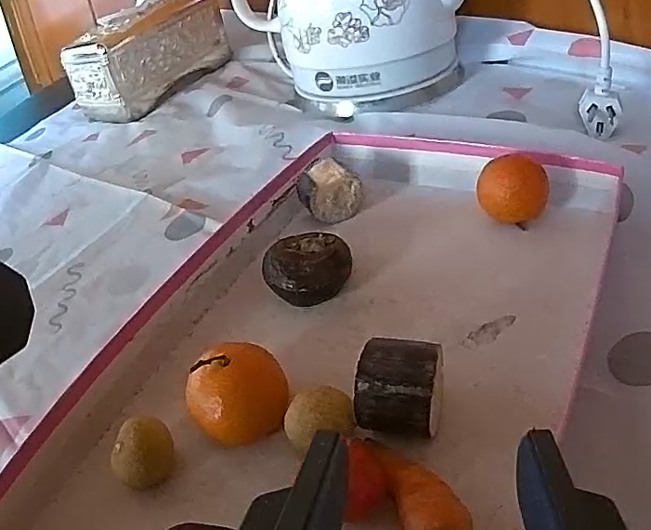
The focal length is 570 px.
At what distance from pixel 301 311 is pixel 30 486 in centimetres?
15.3

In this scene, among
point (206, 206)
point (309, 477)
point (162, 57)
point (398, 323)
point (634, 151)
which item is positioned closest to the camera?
point (309, 477)

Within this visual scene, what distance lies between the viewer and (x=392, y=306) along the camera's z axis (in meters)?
0.266

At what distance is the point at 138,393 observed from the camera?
257mm

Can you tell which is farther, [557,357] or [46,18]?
[46,18]

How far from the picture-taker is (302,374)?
24.6cm

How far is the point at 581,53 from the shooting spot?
0.430m

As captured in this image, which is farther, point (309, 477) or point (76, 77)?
point (76, 77)

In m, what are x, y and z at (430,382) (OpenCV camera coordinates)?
(0.035, 0.039, 0.186)

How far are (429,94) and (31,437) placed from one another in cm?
38.8

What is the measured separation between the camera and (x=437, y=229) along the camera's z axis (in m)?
0.306

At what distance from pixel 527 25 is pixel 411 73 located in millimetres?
135

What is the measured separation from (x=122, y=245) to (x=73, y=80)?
0.348m

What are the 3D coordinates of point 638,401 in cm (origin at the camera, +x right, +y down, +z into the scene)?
(12.2, 5.4, 19.6)

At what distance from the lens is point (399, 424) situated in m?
0.192

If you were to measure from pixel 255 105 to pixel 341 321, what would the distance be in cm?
30.4

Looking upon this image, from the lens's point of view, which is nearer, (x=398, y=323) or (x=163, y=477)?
(x=163, y=477)

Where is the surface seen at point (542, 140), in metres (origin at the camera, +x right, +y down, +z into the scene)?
(0.133, -0.079, 0.333)

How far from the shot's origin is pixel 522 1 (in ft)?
1.580

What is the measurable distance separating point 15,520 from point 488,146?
309 millimetres

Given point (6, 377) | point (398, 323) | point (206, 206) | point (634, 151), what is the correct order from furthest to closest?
1. point (206, 206)
2. point (634, 151)
3. point (6, 377)
4. point (398, 323)

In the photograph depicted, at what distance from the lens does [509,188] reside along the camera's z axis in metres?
0.280

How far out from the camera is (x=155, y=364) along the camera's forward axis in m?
0.266
